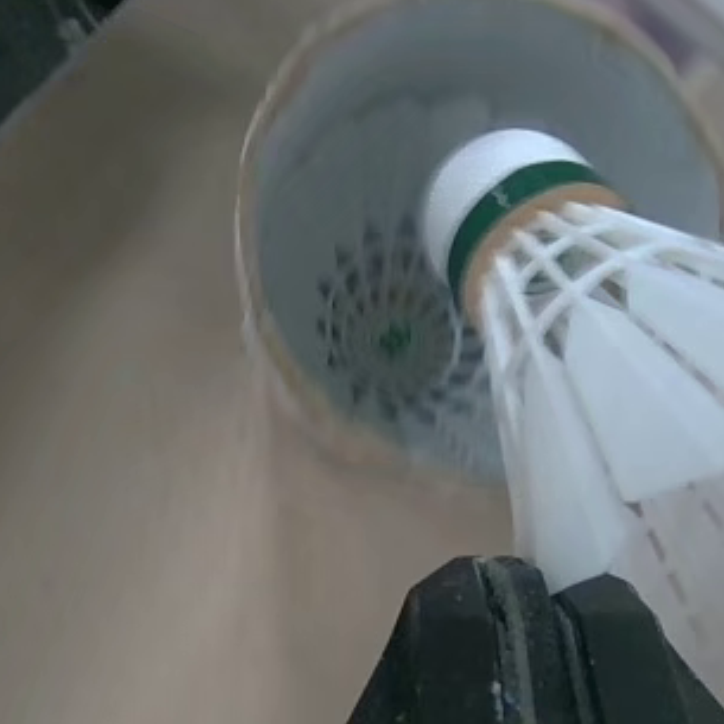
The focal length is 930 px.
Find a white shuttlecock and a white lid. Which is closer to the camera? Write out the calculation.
White shuttlecock: pixel (637, 390), depth ≈ 9.6 cm
White lid: pixel (468, 176), depth ≈ 12.8 cm
Comparison: 9.6 < 12.8
Answer: white shuttlecock
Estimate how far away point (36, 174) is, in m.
0.24
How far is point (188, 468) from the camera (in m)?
0.23
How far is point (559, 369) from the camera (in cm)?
10.1
